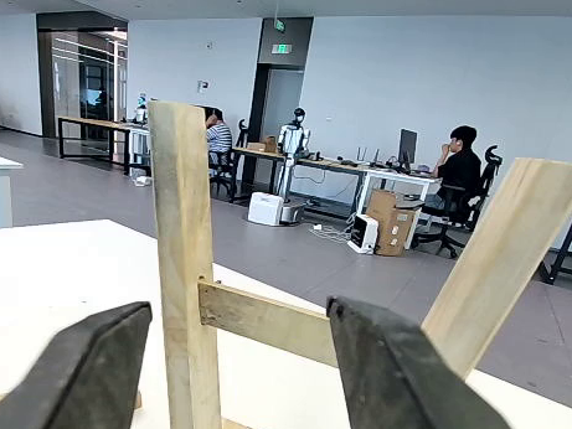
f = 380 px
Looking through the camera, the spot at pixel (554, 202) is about 0.147 meters away.
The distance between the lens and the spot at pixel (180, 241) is 0.173 meters.
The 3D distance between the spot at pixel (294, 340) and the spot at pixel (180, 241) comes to 0.076 meters.
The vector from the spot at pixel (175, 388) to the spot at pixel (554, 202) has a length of 0.184 meters.
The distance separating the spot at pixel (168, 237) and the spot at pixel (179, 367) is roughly 0.069 meters.
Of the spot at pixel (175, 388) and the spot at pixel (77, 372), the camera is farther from the spot at pixel (175, 388).
